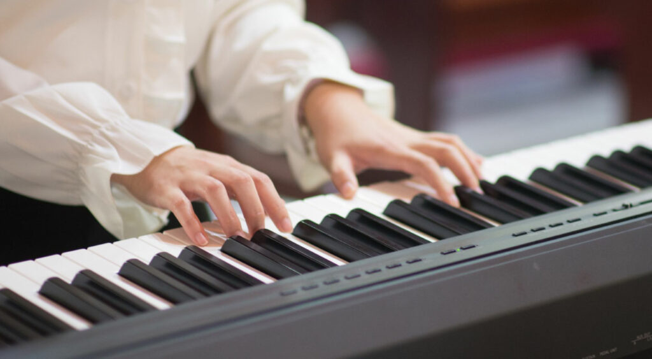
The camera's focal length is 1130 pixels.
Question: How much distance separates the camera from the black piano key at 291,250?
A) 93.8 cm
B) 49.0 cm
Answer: A)

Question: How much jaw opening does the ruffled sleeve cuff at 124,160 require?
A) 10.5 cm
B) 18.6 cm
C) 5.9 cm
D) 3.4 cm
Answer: A)

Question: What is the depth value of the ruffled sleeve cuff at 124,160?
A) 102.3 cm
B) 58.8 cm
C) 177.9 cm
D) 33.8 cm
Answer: A)

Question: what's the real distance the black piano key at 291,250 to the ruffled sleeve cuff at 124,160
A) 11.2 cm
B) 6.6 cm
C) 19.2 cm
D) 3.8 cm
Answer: C)

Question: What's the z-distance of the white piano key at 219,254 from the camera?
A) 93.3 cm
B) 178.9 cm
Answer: A)

